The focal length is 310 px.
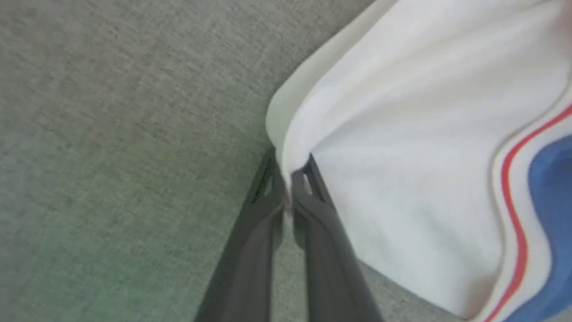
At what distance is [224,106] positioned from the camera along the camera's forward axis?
9.0 centimetres

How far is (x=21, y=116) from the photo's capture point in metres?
0.08

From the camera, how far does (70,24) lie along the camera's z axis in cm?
7.5

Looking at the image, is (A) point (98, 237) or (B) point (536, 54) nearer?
(A) point (98, 237)

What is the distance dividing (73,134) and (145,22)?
37mm

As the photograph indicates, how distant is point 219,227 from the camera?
0.10 metres

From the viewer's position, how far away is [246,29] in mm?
87

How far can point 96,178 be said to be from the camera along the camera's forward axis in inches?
3.38

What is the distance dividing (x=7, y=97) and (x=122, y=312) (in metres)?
0.07

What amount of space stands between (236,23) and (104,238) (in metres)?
0.07

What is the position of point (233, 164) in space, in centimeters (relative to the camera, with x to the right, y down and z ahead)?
(-1.6, 0.1, 9.5)

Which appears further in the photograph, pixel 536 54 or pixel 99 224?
pixel 536 54

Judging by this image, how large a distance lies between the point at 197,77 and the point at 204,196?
36 mm

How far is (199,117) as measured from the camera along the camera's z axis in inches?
3.51

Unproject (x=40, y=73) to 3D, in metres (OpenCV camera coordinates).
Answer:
(-0.065, -0.023, 0.076)

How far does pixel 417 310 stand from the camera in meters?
0.13

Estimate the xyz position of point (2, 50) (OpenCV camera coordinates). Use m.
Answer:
(-0.073, -0.028, 0.072)

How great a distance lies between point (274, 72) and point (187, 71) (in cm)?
2.6

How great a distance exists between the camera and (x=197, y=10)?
0.272 feet

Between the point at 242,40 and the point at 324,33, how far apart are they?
0.087 ft

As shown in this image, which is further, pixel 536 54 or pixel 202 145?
pixel 536 54
